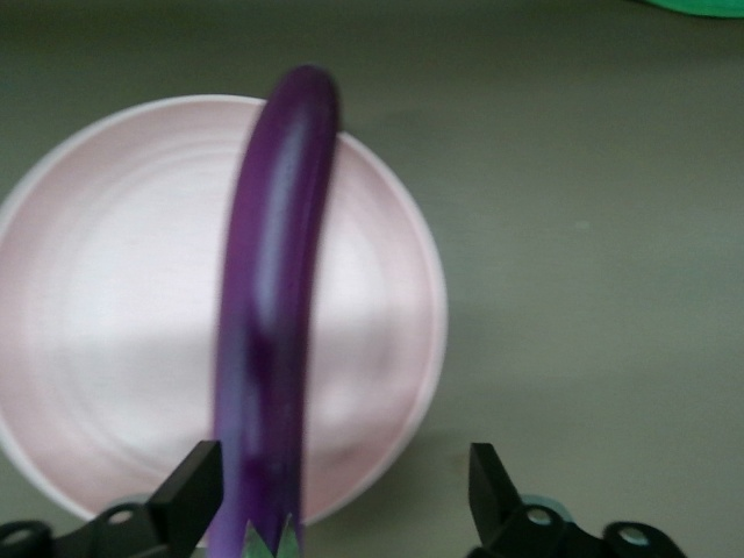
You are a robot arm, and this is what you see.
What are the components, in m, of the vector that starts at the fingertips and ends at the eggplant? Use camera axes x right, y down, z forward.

(-0.026, -0.108, 0.019)

